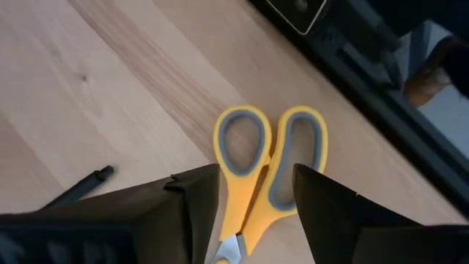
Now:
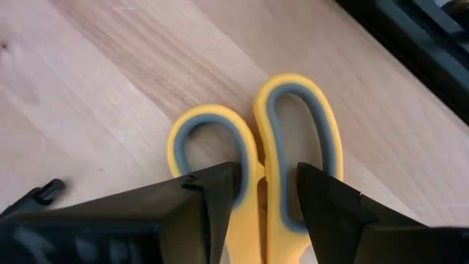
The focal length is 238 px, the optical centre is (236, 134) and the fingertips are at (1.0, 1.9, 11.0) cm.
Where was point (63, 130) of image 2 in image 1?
[115, 134]
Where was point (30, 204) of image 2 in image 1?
[92, 180]
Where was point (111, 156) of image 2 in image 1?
[144, 153]
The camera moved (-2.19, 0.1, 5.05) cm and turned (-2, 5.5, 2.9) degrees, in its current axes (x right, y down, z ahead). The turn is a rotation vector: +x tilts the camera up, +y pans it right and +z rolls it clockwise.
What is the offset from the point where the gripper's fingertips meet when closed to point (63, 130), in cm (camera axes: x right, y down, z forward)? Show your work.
In image 1: (115, 134)
Lens distortion: small
With the camera's turn undone = (115, 134) rotated by (2, -5.5, -2.9) degrees = (85, 133)
Shift in x = 85 − 63 = 22 px
Pixels from centre = 85 − 236 = -151 px
Depth = (focal length × move right − pixels from centre × move ahead) ÷ shift = (238 × (-2.19) − (-151) × 5.05) ÷ 22 = (-521.22 − (-762.55)) ÷ 22 = 241.33 ÷ 22 = 11.0 cm
Right of the camera = (x − centre x) × depth ÷ focal length = (63 − 236) × 11.0 ÷ 238 = -8.0 cm
Down from the camera = (y − centre y) × depth ÷ focal length = (130 − 134) × 11.0 ÷ 238 = -0.2 cm
From the fingertips = (right, down, depth) − fingertips = (-8.0, -0.2, 11.0) − (1.0, 1.9, 11.0) = (-9.0, -2.1, 0.0) cm
If I closed now, would that point be between the fingertips? no
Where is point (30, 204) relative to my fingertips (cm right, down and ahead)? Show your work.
In image 1: (92, 180)
Lens distortion: small
With the camera's turn undone = (92, 180) rotated by (2, -5.5, -2.9) degrees = (62, 182)
Shift in x = 62 − 30 = 32 px
Pixels from centre = 62 − 236 = -174 px
Depth = (focal length × move right − pixels from centre × move ahead) ÷ shift = (238 × (-2.19) − (-174) × 5.05) ÷ 32 = (-521.22 − (-878.7)) ÷ 32 = 357.48 ÷ 32 = 11.2 cm
Right of the camera = (x − centre x) × depth ÷ focal length = (30 − 236) × 11.2 ÷ 238 = -9.7 cm
Down from the camera = (y − centre y) × depth ÷ focal length = (204 − 134) × 11.2 ÷ 238 = 3.3 cm
From the fingertips = (right, down, depth) − fingertips = (-9.7, 3.3, 11.2) − (1.0, 1.9, 11.0) = (-10.7, 1.4, 0.2) cm
If I closed now, would that point be between the fingertips? no
